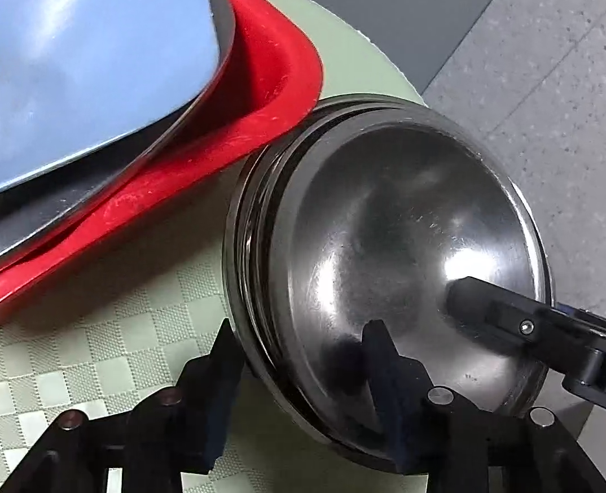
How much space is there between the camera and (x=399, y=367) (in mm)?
90

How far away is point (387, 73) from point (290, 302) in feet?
0.77

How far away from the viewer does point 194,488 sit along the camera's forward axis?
11.2 centimetres

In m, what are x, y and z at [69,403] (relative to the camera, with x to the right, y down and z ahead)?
(-0.093, 0.063, 0.108)

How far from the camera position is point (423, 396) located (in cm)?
7.7

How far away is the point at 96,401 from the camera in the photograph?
4.47 inches

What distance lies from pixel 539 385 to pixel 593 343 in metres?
0.05

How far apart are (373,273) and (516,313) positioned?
0.06 metres

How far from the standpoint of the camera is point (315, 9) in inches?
10.99

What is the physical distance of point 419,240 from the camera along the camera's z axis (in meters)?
0.14

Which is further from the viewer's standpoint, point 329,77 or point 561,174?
point 561,174

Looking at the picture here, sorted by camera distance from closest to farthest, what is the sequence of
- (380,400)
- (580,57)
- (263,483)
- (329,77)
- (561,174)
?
(380,400) → (263,483) → (329,77) → (580,57) → (561,174)

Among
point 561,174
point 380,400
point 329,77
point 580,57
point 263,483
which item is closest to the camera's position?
point 380,400

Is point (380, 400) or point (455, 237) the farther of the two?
point (455, 237)

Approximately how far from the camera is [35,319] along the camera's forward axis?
11.7 centimetres

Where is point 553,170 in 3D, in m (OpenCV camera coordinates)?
(0.563, -0.167, 0.637)

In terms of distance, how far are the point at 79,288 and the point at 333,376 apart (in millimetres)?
110

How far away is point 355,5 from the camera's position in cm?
106.8

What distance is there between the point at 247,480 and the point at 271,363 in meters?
0.06

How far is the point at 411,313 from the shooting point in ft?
0.45

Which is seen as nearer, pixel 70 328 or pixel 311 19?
pixel 70 328

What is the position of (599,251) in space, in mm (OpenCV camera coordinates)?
(652, 18, 576)

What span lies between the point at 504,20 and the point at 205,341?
900 millimetres
